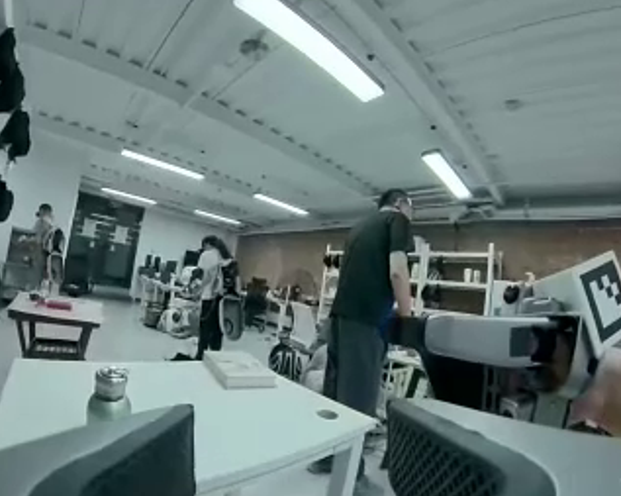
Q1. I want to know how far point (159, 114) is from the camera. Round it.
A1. 320 centimetres

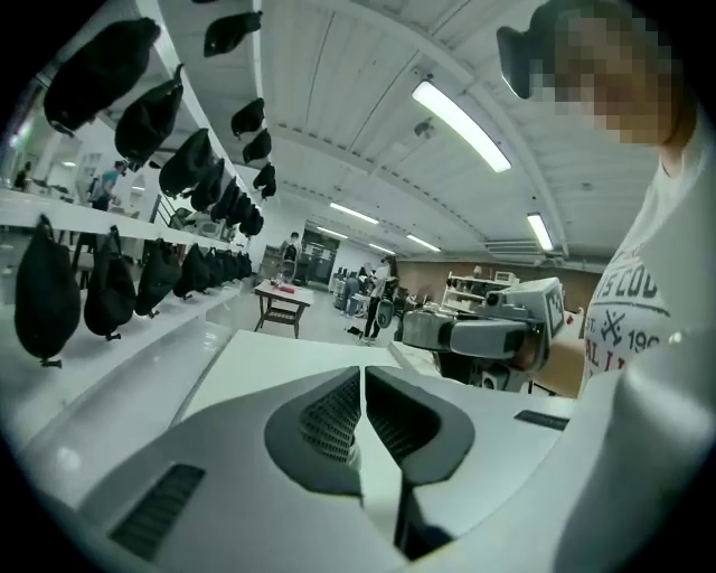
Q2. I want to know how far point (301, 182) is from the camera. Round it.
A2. 354 centimetres

